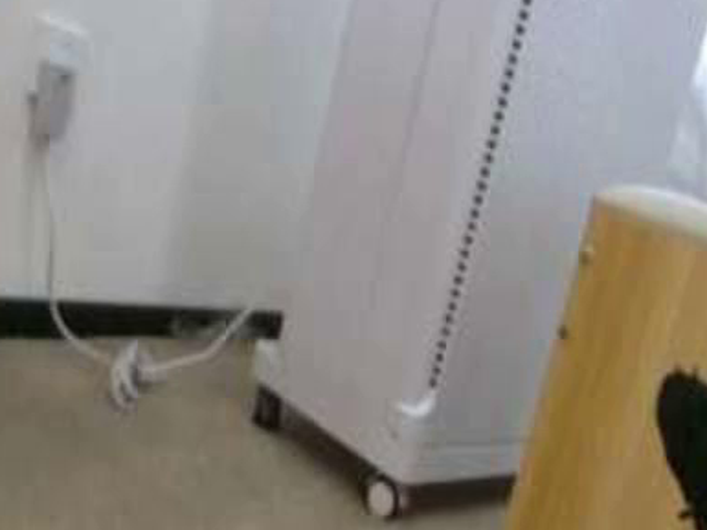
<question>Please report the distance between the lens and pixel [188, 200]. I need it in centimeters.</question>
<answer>It's about 157.7 cm away.</answer>
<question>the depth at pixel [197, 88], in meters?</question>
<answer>Close to 1.535 m.</answer>
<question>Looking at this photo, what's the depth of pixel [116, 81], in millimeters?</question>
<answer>About 1420 mm.</answer>
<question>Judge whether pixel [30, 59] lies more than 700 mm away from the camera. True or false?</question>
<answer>true</answer>
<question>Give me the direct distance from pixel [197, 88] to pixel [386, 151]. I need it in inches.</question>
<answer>My estimate is 17.7 in.</answer>
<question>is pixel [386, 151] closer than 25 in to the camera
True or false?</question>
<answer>false</answer>
